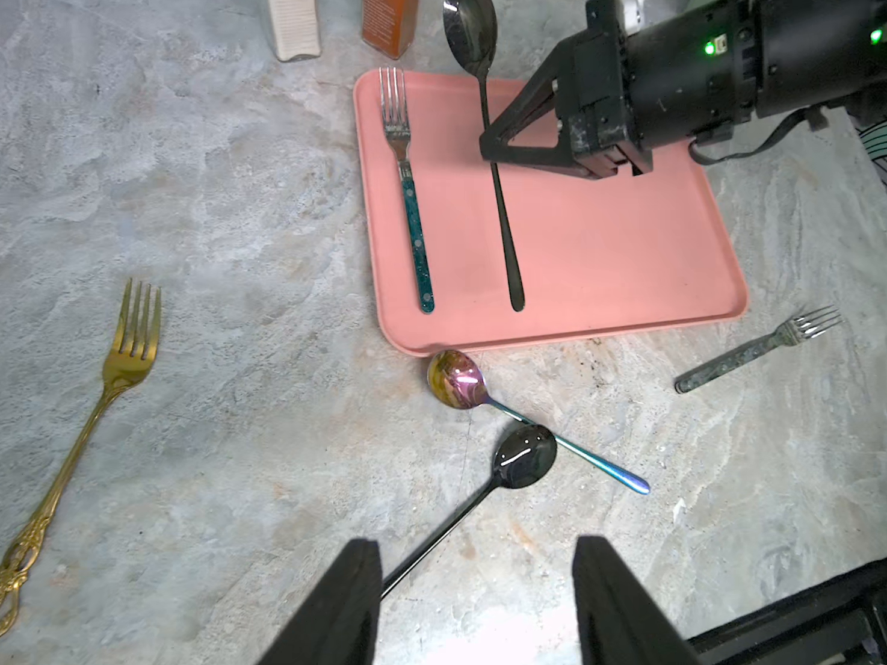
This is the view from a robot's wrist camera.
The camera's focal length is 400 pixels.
The iridescent spoon near 454,372, left or right of the fingertips, and how much in millimeters? Use a full sentence.
Answer: Centering the tool tip on the iridescent spoon near 454,372 calls for a sideways translation of 17 mm to the left.
How much left-right adjustment before the fingers are lined up with the silver fork near 394,98 in millimeters? Use a full sentence.
Answer: For the fingers to line up with the silver fork near 394,98, the hand should shift 79 mm to the left.
The pink tray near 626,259: nearer than 200 mm to the end effector's fingertips?
Answer: No
lateral offset of the black spoon near 526,454 from the gripper fingers in millimeters? Use a full sentence.
Answer: Compared with the fingertips, the black spoon near 526,454 sits off to the side by 37 mm to the right.
For this image, determine the depth of the iridescent spoon near 454,372. In millimeters, please. Use a full sentence.
Answer: From where the picture was taken, the iridescent spoon near 454,372 is about 302 mm away.
The black spoon near 526,454: still ahead of the fingertips after they advance 400 mm in the direction they face?
Answer: No
